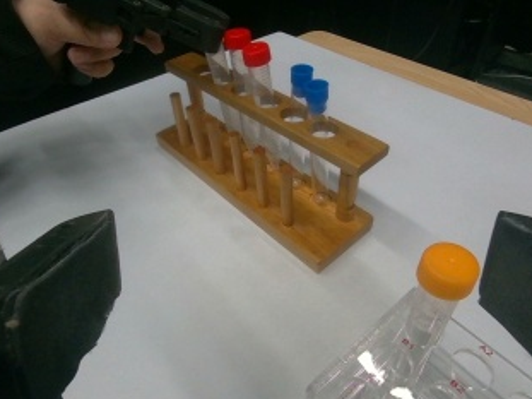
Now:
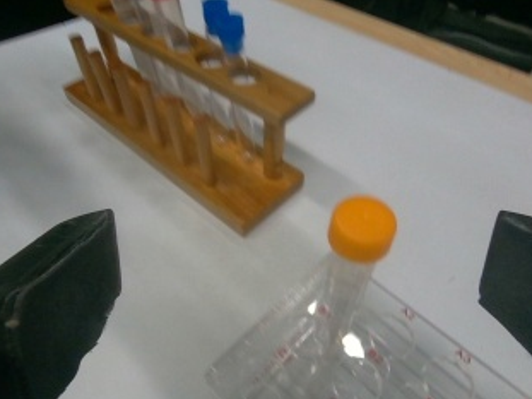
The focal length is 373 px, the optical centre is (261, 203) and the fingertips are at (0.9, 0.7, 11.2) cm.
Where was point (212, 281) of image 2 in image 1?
[291, 312]
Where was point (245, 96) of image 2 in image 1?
[323, 148]
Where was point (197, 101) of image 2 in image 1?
[275, 149]
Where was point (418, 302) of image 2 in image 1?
[495, 341]
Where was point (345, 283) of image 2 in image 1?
[428, 318]
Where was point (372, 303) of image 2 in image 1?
[450, 339]
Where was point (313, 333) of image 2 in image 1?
[397, 361]
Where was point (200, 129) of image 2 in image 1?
[284, 176]
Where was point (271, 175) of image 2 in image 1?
[343, 217]
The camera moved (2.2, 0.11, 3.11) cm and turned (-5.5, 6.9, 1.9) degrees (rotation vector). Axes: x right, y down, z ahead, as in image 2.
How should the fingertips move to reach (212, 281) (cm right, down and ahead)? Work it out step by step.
Same point in image 1: (291, 312)
Lens distortion: small
With the camera's turn undone = (291, 312) rotated by (5.5, -6.9, -1.9) degrees = (249, 274)
Parallax in x = 249 - 212 = 37 px
Pixels from centre = 249 - 261 = -12 px
Depth = (focal length · move right - pixels from centre · move ahead) / parallax = (373 · 2.2 - (-12) · 3.11) / 37 = (820.6 - (-37.32)) / 37 = 857.92 / 37 = 23.2 cm
Right of the camera = (x - centre x) · depth / focal length = (212 - 261) · 23.2 / 373 = -3.0 cm
Down from the camera = (y - centre y) · depth / focal length = (281 - 203) · 23.2 / 373 = 4.9 cm
From the fingertips = (right, down, depth) - fingertips = (-3.0, 4.9, 23.2) - (0.9, 0.7, 11.2) = (-3.9, 4.2, 12.0) cm
Would closing now pinch that exact spot? no
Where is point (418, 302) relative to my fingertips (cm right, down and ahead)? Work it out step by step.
Same point in image 1: (495, 341)
Lens distortion: small, but the shift is too small to rely on once the turn is undone
Depth ≈ 23.1 cm
Right of the camera = (x - centre x) · depth / focal length = (418 - 261) · 23.1 / 373 = 9.7 cm
Down from the camera = (y - centre y) · depth / focal length = (302 - 203) · 23.1 / 373 = 6.1 cm
From the fingertips = (right, down, depth) - fingertips = (9.7, 6.1, 23.1) - (0.9, 0.7, 11.2) = (8.8, 5.4, 11.9) cm
Would closing now pinch that exact spot? no
